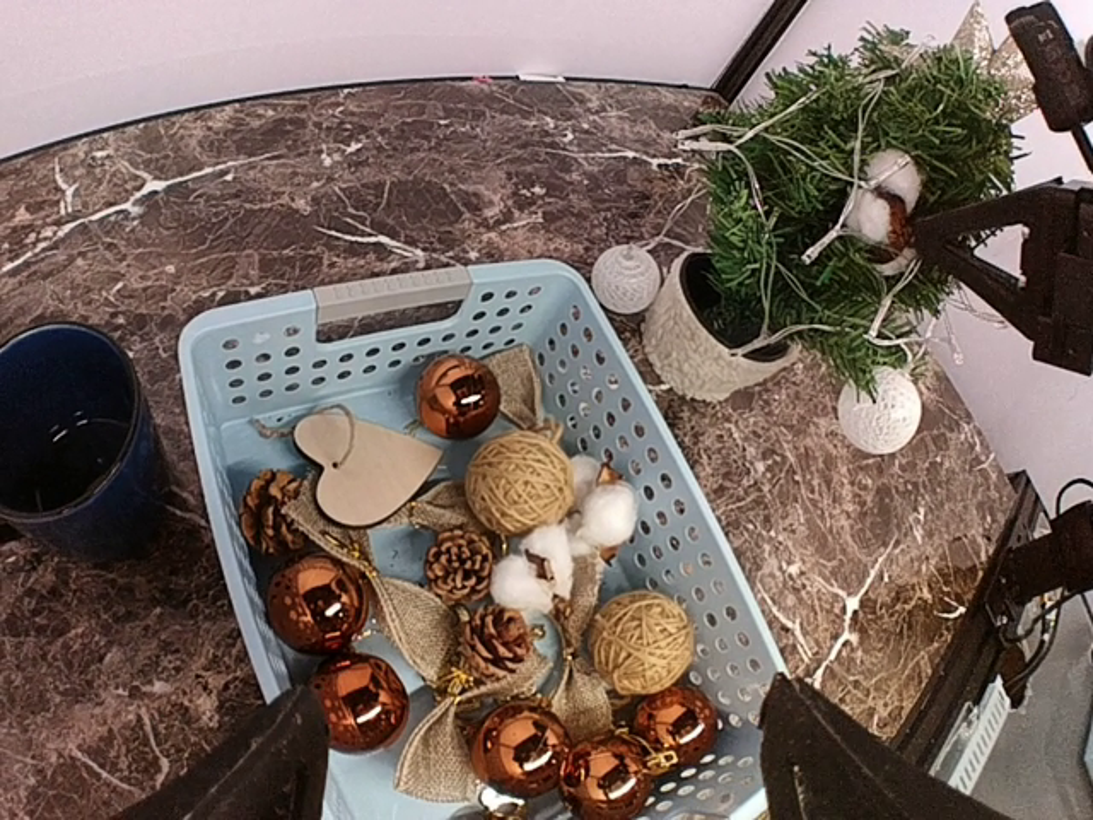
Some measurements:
Which side should I shove the dark cup from, left or right, so it slides out of the frame across the more distant side edge?
Answer:
left
To nest the bigger pinecone located at x=496, y=632 onto the dark cup, which horizontal direction must the bigger pinecone located at x=496, y=632 move as the camera sees it: left or right?
Answer:
left
Of the two sideways gaps around the blue basket located at x=257, y=359, is the gap to the left border the smaller one?
Answer:
yes
